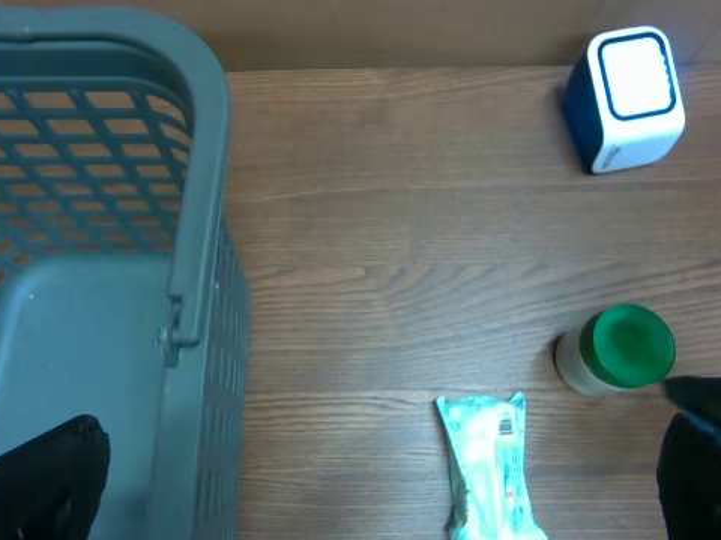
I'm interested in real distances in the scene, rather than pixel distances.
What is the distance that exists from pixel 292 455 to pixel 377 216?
249 mm

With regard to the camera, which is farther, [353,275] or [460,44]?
[460,44]

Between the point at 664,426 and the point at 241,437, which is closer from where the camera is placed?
the point at 241,437

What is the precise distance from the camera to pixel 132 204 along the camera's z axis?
0.441 metres

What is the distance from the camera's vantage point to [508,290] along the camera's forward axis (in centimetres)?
48.6

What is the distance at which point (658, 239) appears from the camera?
503 mm

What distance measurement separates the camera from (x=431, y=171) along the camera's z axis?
53.3 cm

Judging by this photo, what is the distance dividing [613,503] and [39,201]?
544mm

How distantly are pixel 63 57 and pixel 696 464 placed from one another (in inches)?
11.59

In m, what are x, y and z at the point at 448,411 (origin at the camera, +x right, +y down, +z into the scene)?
(0.078, 0.125, 0.429)

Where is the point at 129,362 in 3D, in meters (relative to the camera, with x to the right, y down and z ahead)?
(-0.217, 0.087, 0.460)

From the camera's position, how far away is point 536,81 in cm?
57.3

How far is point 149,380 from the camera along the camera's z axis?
17.87 inches

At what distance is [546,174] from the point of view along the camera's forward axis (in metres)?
0.530

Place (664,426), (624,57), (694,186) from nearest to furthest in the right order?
(664,426) → (624,57) → (694,186)

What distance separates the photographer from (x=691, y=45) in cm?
55.6

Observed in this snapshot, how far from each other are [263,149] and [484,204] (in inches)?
9.84

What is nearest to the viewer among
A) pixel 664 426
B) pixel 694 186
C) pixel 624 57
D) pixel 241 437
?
pixel 241 437

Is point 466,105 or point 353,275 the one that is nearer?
point 353,275

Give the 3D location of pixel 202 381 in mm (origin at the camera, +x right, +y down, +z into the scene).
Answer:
(-62, 44, 191)

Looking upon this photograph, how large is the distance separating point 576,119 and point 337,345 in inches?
14.15

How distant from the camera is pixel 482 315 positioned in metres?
0.478
